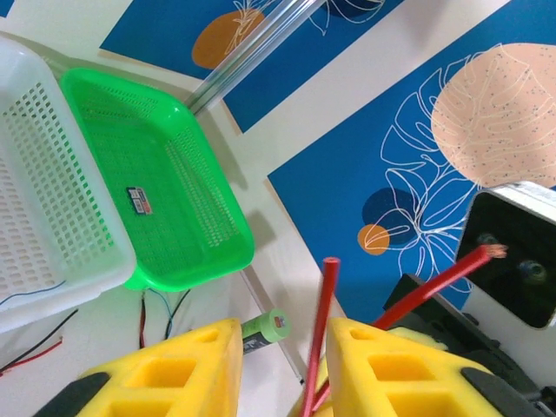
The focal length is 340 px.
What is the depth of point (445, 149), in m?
0.59
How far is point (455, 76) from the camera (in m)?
0.57
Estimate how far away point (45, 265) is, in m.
0.42
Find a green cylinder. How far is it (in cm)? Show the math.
Location: (267, 329)
Edge pixels: (256, 317), (269, 343)
Size in the image = √((269 − 256)² + (343 − 317)²) = 29 px
Real size ≈ 4.7 cm
Distance from the camera = focal length × real size ÷ size in the image = 340 × 4.7 ÷ 29 = 55.1 cm
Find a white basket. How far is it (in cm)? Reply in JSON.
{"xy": [64, 241], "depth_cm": 43.5}
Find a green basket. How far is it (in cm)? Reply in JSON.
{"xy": [180, 212], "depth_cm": 66.1}
